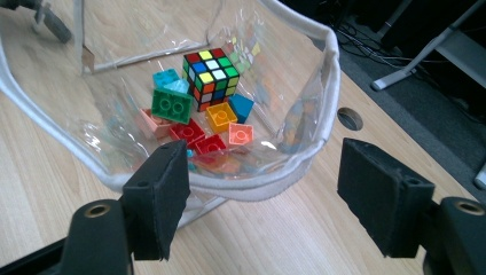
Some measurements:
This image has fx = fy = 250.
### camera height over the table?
28.3 cm.

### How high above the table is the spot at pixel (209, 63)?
5.8 cm.

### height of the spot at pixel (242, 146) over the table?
2.1 cm.

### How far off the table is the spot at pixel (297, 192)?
0.0 cm.

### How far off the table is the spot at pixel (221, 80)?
5.6 cm.

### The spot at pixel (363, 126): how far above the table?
0.0 cm.

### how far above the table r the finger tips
19.0 cm.

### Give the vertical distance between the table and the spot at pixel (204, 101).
2.5 cm.

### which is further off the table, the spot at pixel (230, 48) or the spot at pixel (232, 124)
The spot at pixel (230, 48).

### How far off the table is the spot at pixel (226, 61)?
5.7 cm.

